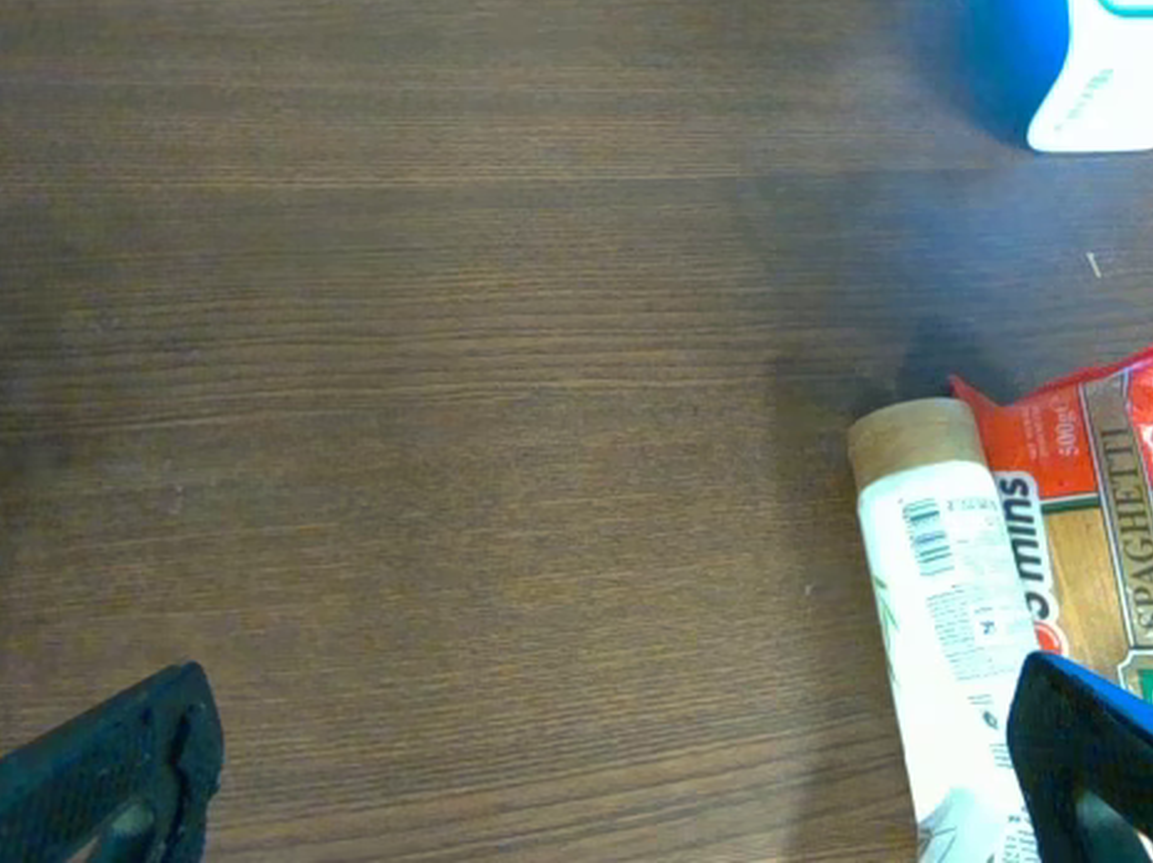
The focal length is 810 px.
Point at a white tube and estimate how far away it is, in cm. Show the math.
Pixel: (945, 579)
Edge pixels: (885, 648), (1029, 622)
Apparent size = √((1029 - 885)² + (648 - 622)²) = 146 px
True size ≈ 4.8 cm
Distance from the camera = focal length · true size / apparent size = 810 · 4.8 / 146 = 26.6 cm
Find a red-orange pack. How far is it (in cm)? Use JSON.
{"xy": [1082, 440], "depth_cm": 29.4}
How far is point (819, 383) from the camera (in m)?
0.347
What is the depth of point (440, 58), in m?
0.392
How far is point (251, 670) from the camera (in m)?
0.284
